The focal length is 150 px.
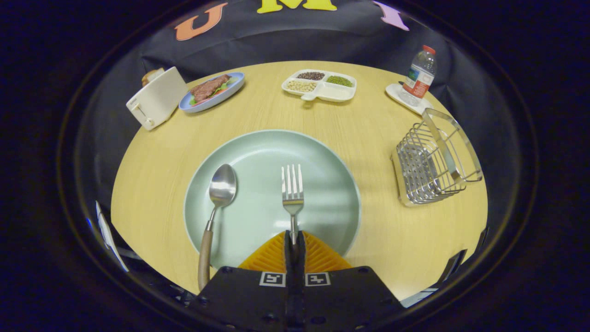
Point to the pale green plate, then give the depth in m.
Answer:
(323, 152), 0.175 m

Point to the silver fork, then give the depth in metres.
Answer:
[293,189], 0.166 metres

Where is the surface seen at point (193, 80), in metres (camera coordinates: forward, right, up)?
(0.499, -0.583, 0.566)

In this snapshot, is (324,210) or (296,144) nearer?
(324,210)

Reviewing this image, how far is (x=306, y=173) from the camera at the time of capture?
0.175 metres

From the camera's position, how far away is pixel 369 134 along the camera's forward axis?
212 mm

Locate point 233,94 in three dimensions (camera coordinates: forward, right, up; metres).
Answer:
(0.302, -0.168, 0.219)

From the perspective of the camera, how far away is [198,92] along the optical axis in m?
0.276

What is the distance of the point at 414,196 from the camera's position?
12.9 centimetres

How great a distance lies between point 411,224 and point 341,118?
0.715 feet

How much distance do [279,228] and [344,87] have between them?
322mm

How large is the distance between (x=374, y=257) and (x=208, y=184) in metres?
0.228

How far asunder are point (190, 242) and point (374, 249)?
233 mm

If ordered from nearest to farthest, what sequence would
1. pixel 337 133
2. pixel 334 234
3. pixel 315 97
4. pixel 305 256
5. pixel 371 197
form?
1. pixel 305 256
2. pixel 334 234
3. pixel 371 197
4. pixel 337 133
5. pixel 315 97

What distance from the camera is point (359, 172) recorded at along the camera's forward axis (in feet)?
0.592

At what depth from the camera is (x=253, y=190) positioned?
6.61 inches

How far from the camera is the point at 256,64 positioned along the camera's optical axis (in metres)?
0.441

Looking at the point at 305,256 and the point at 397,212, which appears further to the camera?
the point at 397,212

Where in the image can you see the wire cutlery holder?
(433, 159)

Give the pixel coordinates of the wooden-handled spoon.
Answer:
(217, 203)

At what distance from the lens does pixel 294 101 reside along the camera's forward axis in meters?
0.263
